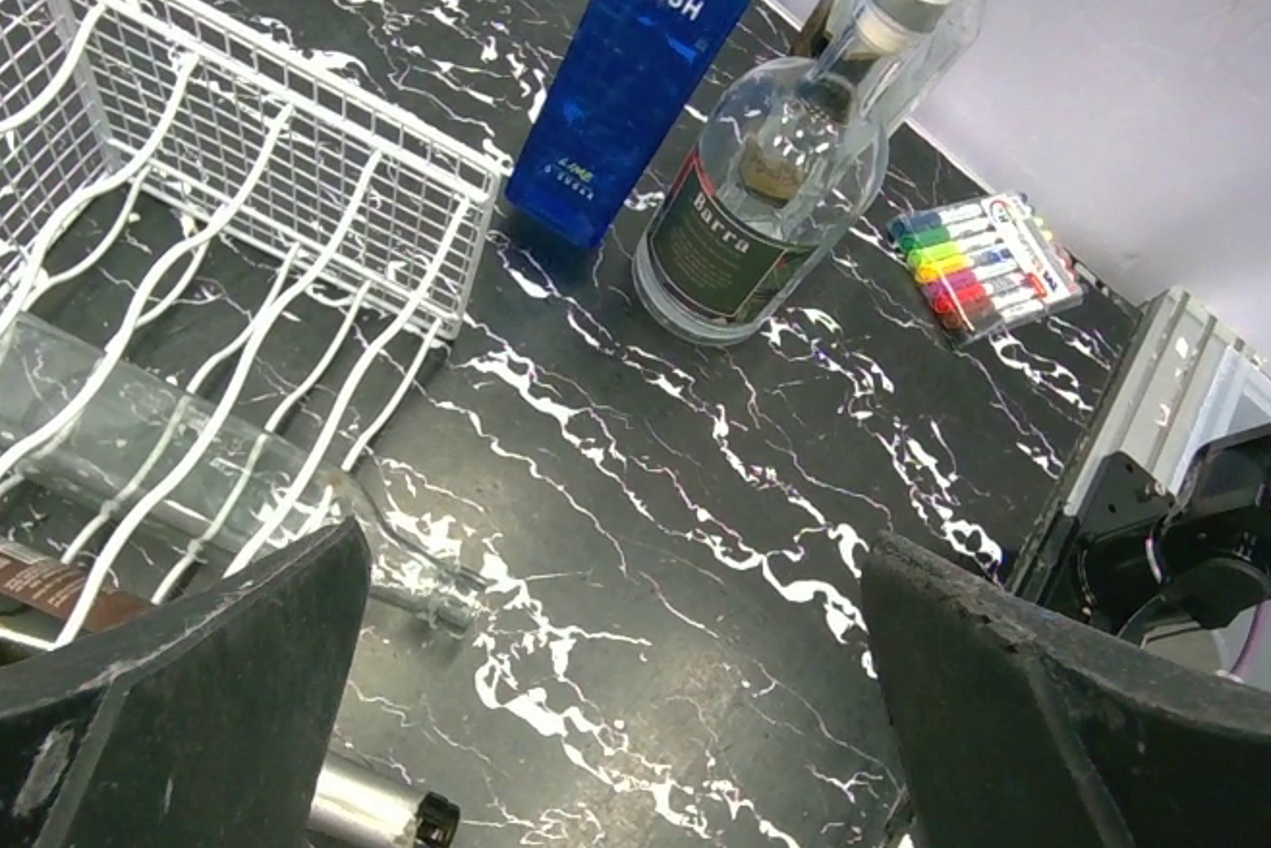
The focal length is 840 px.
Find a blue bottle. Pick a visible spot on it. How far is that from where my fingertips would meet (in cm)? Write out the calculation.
Where the fingertips would meet: pixel (607, 540), depth ≈ 14.9 cm
Blue bottle: pixel (628, 85), depth ≈ 39.2 cm
Forward = object depth − fingertip depth = 39.2 − 14.9 = 24.3 cm
Right of the fingertips ≈ 0.6 cm
Down from the fingertips ≈ -18.5 cm
Straight-line distance = √(forward² + right² + down²) = √(24.3² + 0.6² + (-18.5)²) = 30.5 cm
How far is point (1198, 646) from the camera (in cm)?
54.4
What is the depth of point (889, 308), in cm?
57.6
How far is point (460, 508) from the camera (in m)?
0.43
